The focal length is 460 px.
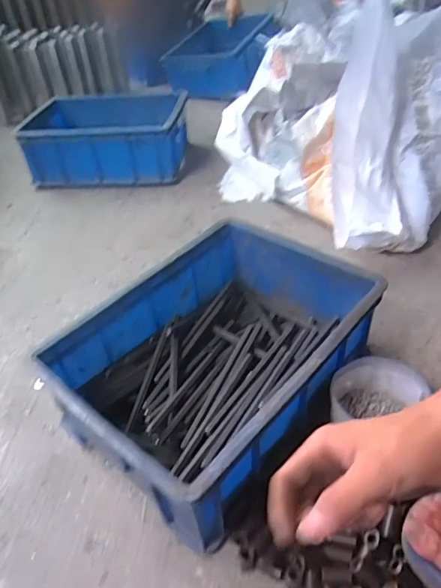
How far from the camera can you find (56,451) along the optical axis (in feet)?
2.076

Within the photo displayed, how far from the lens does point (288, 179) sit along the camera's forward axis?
1016mm

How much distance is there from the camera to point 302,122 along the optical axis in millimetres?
1016

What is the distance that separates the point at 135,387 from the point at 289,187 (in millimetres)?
580

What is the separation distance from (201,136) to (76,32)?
0.682 meters

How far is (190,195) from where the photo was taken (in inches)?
44.37

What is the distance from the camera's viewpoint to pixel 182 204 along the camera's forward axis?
1.089 m

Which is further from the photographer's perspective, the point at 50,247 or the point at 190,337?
the point at 50,247

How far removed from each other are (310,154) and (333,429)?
799 millimetres

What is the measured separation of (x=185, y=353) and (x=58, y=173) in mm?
762

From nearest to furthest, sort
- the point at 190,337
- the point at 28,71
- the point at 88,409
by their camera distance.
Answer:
the point at 88,409, the point at 190,337, the point at 28,71

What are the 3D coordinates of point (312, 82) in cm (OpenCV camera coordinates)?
(21.9, -50.3, 110.3)

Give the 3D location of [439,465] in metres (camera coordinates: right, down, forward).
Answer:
(0.146, 0.115, 0.309)

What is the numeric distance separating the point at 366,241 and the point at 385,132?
0.252 meters

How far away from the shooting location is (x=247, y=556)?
1.619 ft

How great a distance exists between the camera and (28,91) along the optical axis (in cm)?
163.7

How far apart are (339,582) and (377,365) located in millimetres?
261

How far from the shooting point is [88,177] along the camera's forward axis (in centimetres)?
121.4

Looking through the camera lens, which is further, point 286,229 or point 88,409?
point 286,229

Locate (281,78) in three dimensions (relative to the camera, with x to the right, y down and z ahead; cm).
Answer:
(15.7, -55.4, 119.0)

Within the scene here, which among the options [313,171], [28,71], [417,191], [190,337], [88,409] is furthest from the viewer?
[28,71]

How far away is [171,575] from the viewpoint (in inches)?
19.92

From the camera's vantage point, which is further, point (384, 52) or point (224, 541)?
point (384, 52)
